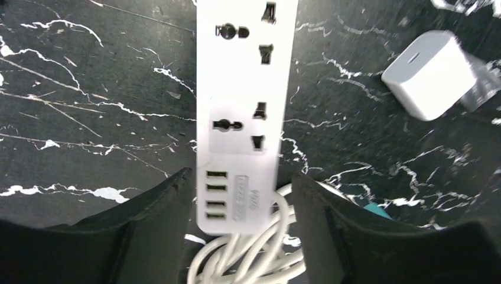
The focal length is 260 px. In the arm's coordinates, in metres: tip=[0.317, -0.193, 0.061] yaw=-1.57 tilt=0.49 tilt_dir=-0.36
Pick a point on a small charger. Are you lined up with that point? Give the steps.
Small charger: pixel (428, 77)
Going straight down, the gripper lands at: (241, 172)
Offset right in the image ~ 0.124 m
Offset up in the image ~ 0.051 m
Image right, in the arm's axes = (cos(yaw), sin(yaw)) = (cos(-1.57), sin(-1.57)) = (0.001, -1.000)
Image up, in the arm's axes = (-sin(yaw), cos(yaw)) = (1.000, 0.001)
Move = offset right * image right + offset up * image up = 0.124 * (0.001, -1.000) + 0.051 * (1.000, 0.001) = (0.051, -0.124) m
Target = tip + move = (0.317, -0.193) + (0.051, -0.124) = (0.368, -0.317) m
Length of the move = sqrt(0.051**2 + (-0.124)**2) = 0.134 m
Lined up (within 0.02 m)? 0.134 >= 0.02, so no
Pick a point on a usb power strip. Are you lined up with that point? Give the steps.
Usb power strip: pixel (244, 26)
Going straight down, the gripper lands at: (241, 172)
Offset right in the image ~ 0.002 m
Offset up in the image ~ 0.079 m
Image right, in the arm's axes = (cos(yaw), sin(yaw)) = (cos(-1.57), sin(-1.57)) = (0.001, -1.000)
Image up, in the arm's axes = (-sin(yaw), cos(yaw)) = (1.000, 0.001)
Move = offset right * image right + offset up * image up = 0.002 * (0.001, -1.000) + 0.079 * (1.000, 0.001) = (0.079, -0.002) m
Target = tip + move = (0.317, -0.193) + (0.079, -0.002) = (0.396, -0.195) m
Length of the move = sqrt(0.079**2 + (-0.002)**2) = 0.079 m
Lined up (within 0.02 m)? 0.079 >= 0.02, so no
